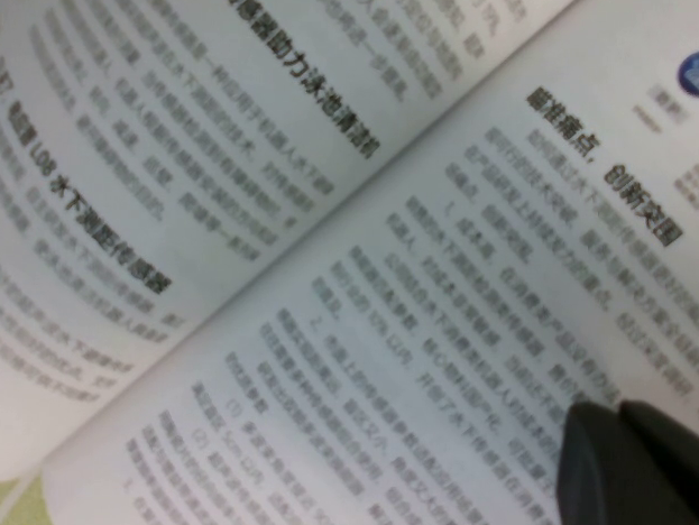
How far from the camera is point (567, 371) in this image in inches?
5.00

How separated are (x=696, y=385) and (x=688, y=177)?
0.037 meters

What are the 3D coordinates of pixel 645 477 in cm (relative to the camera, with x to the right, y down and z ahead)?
(3.9, 2.8, 9.0)

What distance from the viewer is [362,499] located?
13.6cm

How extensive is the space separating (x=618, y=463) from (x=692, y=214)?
5.3 cm

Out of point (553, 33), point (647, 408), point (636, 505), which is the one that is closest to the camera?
point (636, 505)

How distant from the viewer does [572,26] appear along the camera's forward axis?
13.5 cm

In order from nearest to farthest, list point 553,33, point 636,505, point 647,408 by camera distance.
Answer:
point 636,505
point 647,408
point 553,33

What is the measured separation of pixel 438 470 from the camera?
0.132 m

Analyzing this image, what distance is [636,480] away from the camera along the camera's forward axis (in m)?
0.089

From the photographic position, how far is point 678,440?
102mm

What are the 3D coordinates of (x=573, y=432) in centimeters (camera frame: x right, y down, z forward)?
(3.7, 2.8, 11.1)

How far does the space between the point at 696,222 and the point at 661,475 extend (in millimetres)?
52

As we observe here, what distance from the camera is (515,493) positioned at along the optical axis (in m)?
0.127

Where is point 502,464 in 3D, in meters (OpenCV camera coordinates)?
(0.029, 0.038, 0.129)

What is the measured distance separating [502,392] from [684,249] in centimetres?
4.2

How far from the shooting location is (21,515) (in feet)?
0.534

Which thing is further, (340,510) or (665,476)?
(340,510)

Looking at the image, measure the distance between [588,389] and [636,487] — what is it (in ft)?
0.127

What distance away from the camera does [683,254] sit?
0.124 m

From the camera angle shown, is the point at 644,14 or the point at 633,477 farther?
the point at 644,14

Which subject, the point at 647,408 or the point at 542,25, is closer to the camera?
the point at 647,408
